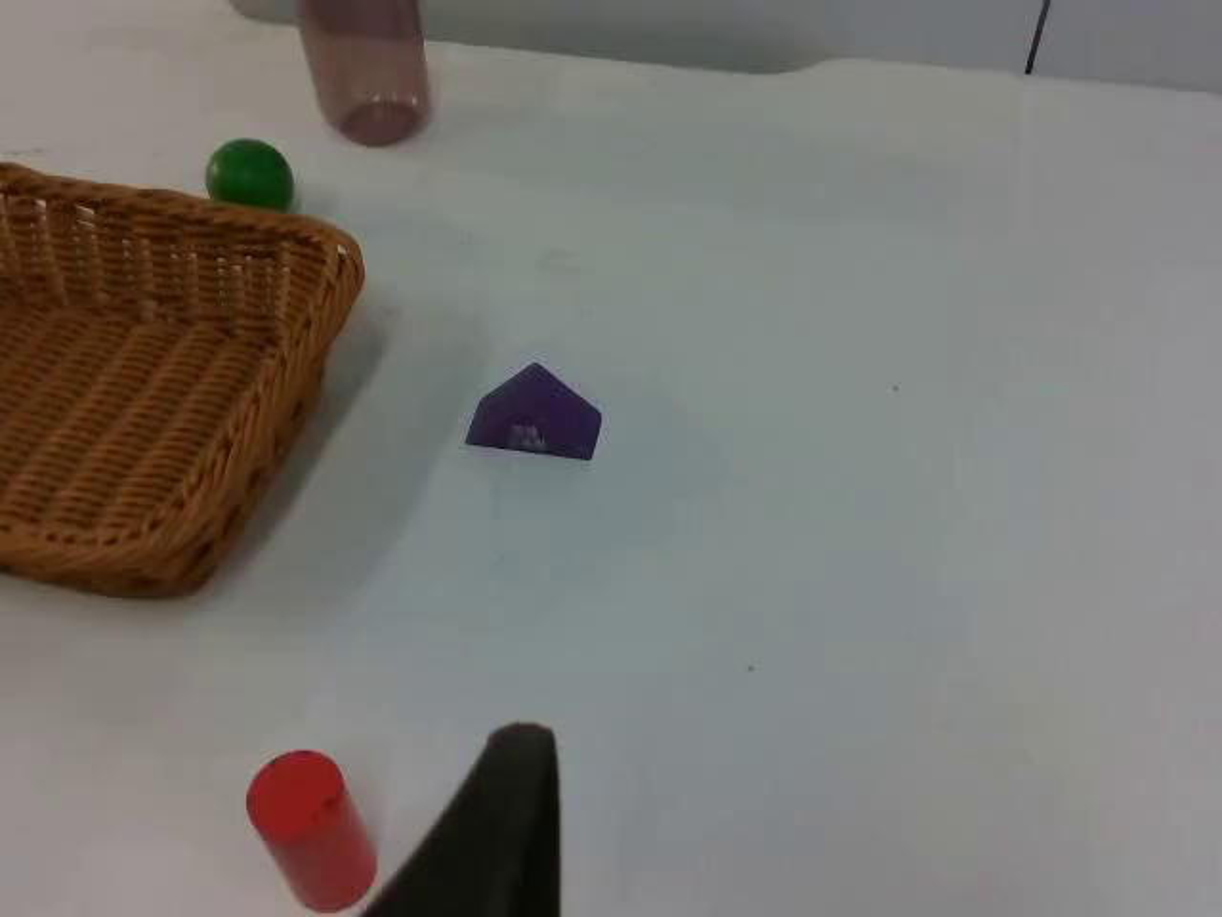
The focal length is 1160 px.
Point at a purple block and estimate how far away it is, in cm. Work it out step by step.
Position in the image: (535, 415)
Edge pixels: (480, 401), (600, 417)
Size in the image = √((600 − 480)² + (417 − 401)²) = 121 px
Real size ≈ 5.4 cm
Distance = focal length × real size ÷ size in the image = 1160 × 5.4 ÷ 121 = 51.8 cm
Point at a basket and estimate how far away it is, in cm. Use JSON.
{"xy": [325, 287], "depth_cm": 49.5}
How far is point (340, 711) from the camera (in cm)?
43.4
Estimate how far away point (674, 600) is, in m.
0.464
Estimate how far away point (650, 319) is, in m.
0.577
